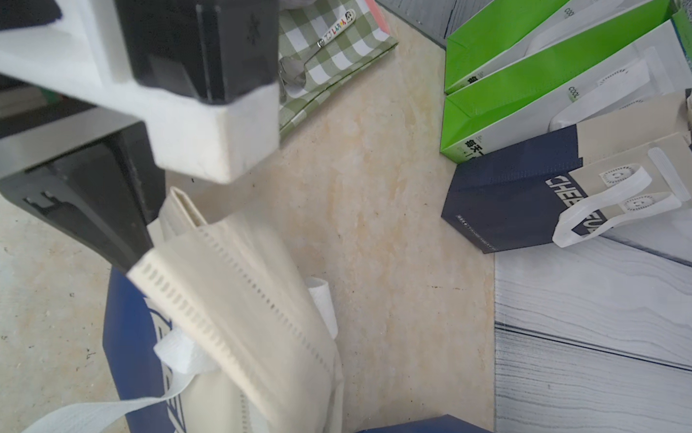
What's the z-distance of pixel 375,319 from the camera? 17.3 inches or so.
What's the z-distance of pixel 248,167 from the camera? 3.8 inches or so.
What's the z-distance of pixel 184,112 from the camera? 3.3 inches or so.
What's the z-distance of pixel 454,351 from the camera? 20.1 inches or so.
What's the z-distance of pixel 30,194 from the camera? 4.9 inches or so.
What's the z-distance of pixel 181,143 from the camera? 3.5 inches or so.
